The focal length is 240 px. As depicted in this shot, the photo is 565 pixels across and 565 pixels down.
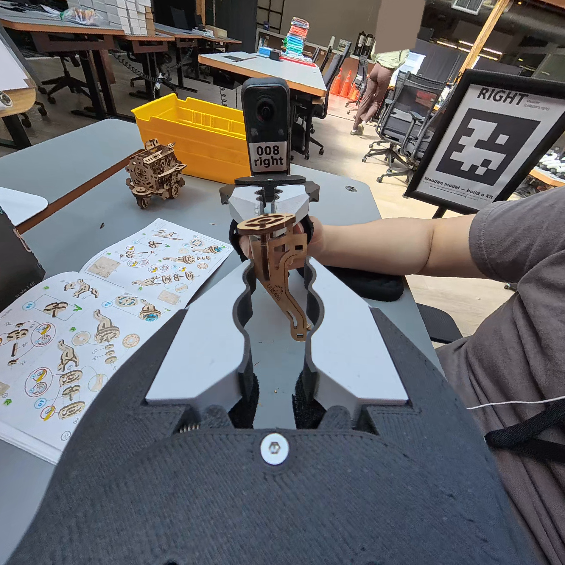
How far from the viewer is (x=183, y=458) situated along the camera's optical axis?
49 mm

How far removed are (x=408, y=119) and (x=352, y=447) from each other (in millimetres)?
3790

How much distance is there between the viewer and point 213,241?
1.287 ft

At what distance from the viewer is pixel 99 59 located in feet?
7.728

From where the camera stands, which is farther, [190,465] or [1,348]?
[1,348]

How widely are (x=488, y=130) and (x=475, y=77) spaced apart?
0.123 m

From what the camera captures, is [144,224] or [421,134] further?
[421,134]

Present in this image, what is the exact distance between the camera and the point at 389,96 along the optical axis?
4466mm

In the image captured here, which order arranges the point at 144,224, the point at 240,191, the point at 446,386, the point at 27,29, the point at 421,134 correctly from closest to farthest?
the point at 446,386
the point at 240,191
the point at 144,224
the point at 27,29
the point at 421,134

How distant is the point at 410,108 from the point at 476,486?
398.8cm

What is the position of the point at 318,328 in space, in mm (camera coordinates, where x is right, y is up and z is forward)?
(13, -16, 85)

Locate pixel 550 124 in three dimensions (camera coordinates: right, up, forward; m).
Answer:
(0.600, 0.355, 0.542)

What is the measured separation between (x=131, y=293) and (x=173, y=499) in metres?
0.294

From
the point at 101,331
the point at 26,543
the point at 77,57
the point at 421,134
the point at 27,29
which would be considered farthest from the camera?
the point at 77,57

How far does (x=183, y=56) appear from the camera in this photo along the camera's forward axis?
4.063 metres

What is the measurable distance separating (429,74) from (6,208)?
7.086 m

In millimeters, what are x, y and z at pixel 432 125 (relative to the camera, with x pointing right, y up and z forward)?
(1534, 1608, 2466)

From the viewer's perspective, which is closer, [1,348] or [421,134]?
[1,348]

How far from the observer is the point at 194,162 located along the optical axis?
50.2 cm

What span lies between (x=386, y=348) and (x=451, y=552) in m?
0.045

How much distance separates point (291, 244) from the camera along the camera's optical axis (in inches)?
5.09

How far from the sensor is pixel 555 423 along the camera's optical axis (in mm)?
219

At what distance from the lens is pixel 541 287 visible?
26.4cm
